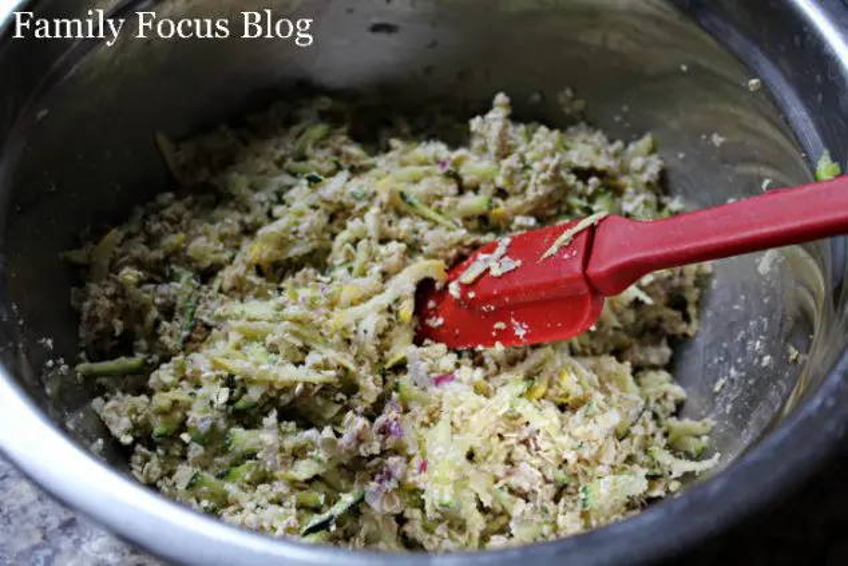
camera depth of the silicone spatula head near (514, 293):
50.1 cm
